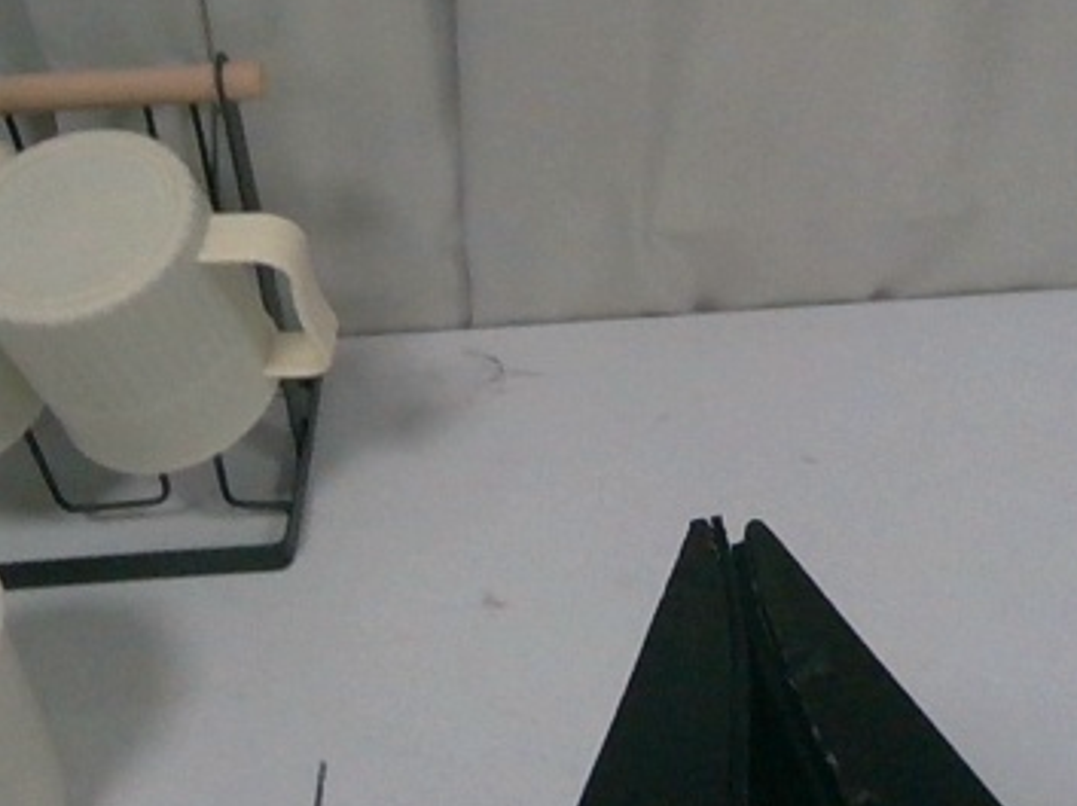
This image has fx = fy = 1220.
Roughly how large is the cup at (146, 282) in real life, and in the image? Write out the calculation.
Actual span ~ 12.0 cm
Endpoints: (38, 143), (255, 423)
Span in pixels = sqrt((255 - 38)**2 + (423 - 143)**2) = 354 px
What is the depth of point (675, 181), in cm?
54.5
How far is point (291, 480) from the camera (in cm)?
50.0
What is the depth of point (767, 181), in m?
0.55
